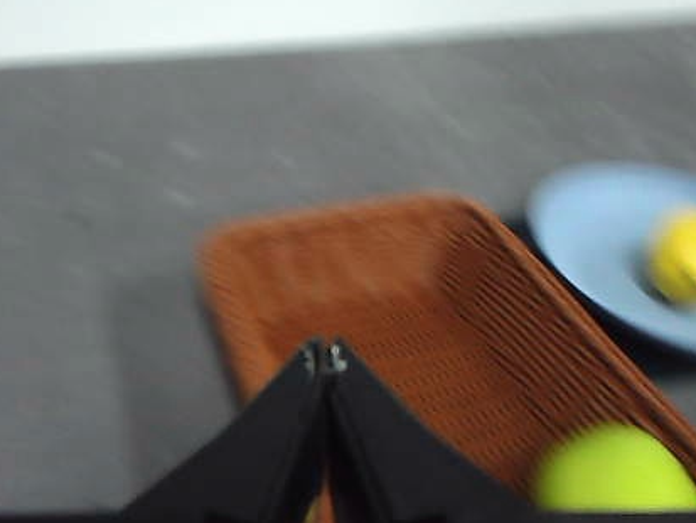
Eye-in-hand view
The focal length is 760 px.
What's the camera depth reading for the spot at pixel (61,471)? Answer: 15.6 in.
What distance is the spot at pixel (110,444) from the camera at? Answer: Roughly 16.2 in.
Let me know the depth of the spot at pixel (506,181). Answer: Maybe 25.6 in.
Of the two, the spot at pixel (253,415) and the spot at pixel (582,103), which one is farther back? Answer: The spot at pixel (582,103) is the farther one.
Please tell me the depth of the spot at pixel (277,137) as seen from the camera. Answer: The camera is 26.9 in from the spot at pixel (277,137).
From the camera, how far is the spot at pixel (211,66)? Answer: Its depth is about 30.8 in.
